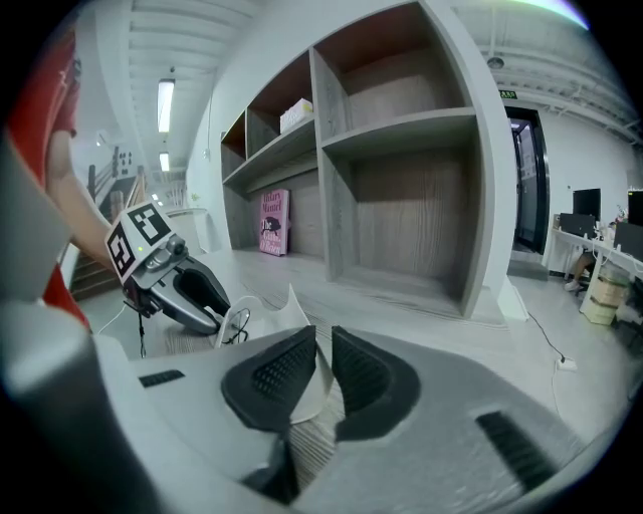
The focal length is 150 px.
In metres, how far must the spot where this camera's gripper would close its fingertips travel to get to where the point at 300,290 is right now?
0.195

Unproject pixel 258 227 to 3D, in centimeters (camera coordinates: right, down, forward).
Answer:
(-32.5, -12.9, 71.7)

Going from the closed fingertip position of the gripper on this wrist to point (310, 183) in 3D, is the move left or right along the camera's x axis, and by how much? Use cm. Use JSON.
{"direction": "left", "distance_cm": 3.3}

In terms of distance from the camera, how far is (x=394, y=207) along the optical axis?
1.031 ft

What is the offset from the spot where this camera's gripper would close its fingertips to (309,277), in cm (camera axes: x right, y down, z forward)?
(-2.5, 0.5, 24.7)

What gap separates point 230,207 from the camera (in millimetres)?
665

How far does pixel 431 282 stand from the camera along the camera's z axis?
27.2 centimetres

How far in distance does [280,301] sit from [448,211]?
14.29 inches

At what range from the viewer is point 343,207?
32.1 cm

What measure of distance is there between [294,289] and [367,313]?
0.152 meters

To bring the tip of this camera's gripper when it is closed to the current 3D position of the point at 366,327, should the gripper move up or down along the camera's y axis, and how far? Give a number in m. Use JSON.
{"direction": "down", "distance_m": 0.046}

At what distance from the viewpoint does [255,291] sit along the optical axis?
0.975 ft

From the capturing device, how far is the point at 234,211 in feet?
2.238

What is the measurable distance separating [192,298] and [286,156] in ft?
1.470

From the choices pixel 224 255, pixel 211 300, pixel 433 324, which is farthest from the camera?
pixel 224 255

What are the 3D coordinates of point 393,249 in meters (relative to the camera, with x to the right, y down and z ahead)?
(0.164, -0.008, 0.338)

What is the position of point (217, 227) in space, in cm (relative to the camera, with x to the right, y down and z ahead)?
(-109.5, -26.5, 136.5)

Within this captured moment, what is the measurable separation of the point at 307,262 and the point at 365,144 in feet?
1.128

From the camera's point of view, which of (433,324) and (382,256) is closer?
(433,324)

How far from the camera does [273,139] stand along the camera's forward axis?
1.542 ft

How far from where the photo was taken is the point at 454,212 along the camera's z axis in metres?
0.233

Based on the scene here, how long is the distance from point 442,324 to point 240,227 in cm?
84.0

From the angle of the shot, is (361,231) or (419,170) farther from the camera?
(361,231)

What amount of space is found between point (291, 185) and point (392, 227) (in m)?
0.373

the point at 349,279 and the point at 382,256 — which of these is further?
the point at 382,256

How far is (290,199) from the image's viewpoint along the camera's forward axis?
528mm

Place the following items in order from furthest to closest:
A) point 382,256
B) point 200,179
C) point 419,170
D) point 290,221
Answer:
point 200,179
point 290,221
point 382,256
point 419,170
